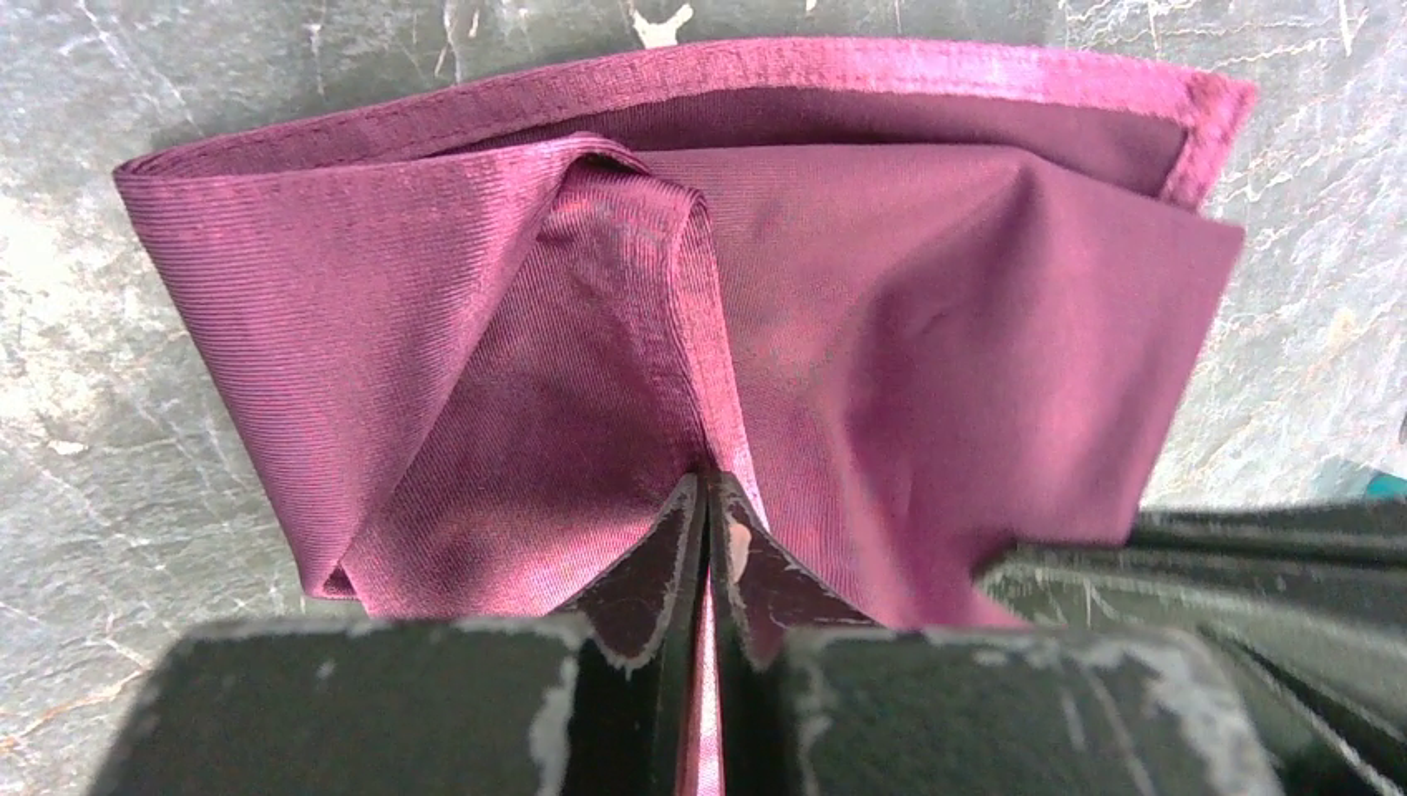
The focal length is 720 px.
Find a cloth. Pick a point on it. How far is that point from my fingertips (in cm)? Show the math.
Where the fingertips would meet: pixel (705, 490), depth: about 14.9 cm
Cloth: pixel (828, 266), depth: about 13.6 cm
Ahead = object depth - fingertip depth = 13.6 - 14.9 = -1.3 cm
Right of the fingertips: about 2.4 cm
Down from the fingertips: about -4.4 cm
Straight-line distance = sqrt(ahead^2 + right^2 + down^2) = sqrt((-1.3)^2 + 2.4^2 + (-4.4)^2) = 5.2 cm
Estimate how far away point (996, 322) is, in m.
0.13
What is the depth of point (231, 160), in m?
0.09
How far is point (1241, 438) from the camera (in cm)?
30.3
